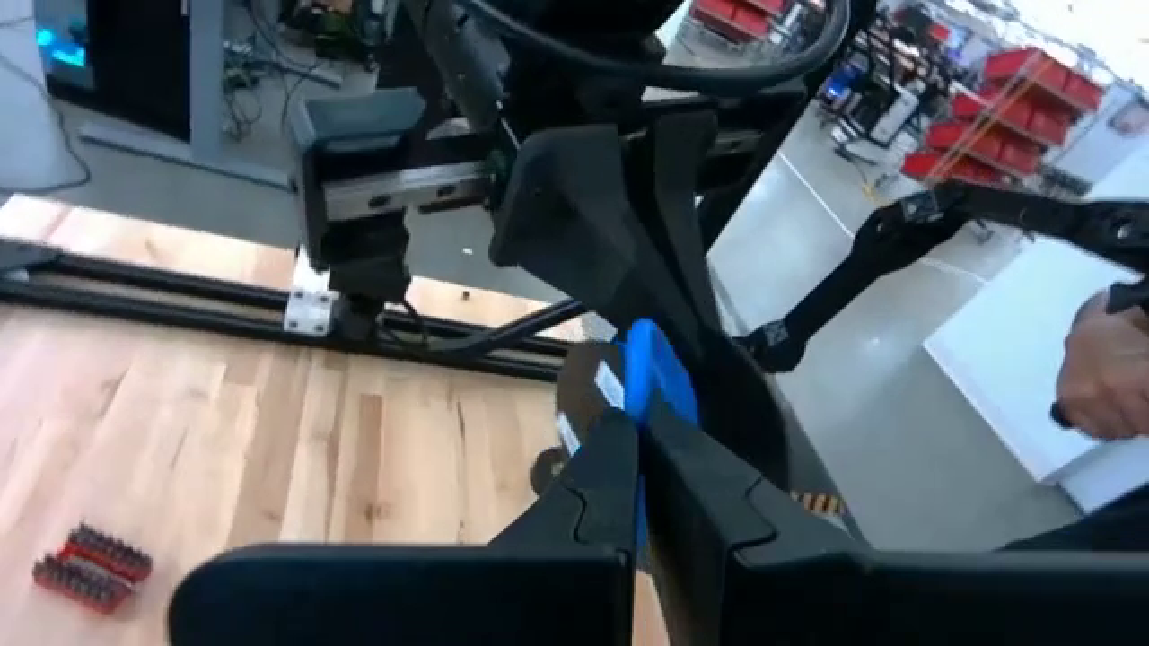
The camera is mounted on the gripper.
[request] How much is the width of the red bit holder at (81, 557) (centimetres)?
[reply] It's about 6.8 centimetres across.
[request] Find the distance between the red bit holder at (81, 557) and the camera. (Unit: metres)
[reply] The depth is 0.460 metres.
